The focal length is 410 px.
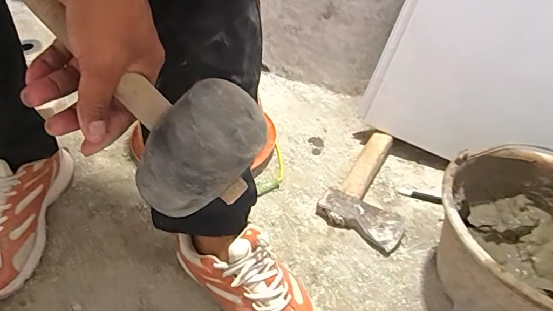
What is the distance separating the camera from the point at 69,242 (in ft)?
2.068

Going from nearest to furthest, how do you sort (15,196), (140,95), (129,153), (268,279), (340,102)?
(140,95)
(268,279)
(15,196)
(129,153)
(340,102)

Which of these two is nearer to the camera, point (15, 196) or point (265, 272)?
point (265, 272)

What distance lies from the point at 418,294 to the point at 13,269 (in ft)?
1.911

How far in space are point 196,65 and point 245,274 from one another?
0.806ft

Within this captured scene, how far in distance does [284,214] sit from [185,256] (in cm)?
21.6

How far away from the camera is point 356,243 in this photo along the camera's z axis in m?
0.656

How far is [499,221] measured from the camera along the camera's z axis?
23.78 inches

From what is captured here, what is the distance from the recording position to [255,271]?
485 mm

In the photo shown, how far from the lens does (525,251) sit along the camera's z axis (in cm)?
59.1

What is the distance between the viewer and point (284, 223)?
2.235 ft

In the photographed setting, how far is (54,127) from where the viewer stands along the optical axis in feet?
0.987

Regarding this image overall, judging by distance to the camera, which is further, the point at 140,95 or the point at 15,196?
the point at 15,196

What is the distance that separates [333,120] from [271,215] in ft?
0.973

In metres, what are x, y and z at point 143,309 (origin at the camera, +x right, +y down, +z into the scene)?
(-0.191, 0.220, 0.561)

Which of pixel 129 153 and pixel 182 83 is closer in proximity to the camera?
pixel 182 83

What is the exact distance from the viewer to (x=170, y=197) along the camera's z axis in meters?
0.301

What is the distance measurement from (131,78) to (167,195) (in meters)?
0.090

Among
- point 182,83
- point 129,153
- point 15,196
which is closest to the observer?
point 182,83

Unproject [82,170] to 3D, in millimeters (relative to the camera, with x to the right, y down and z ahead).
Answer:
(-368, 29, 749)

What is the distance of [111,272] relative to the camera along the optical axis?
59.7 centimetres

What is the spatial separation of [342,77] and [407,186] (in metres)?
0.304

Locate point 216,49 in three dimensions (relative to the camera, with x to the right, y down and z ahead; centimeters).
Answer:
(-6.0, -10.1, 40.1)
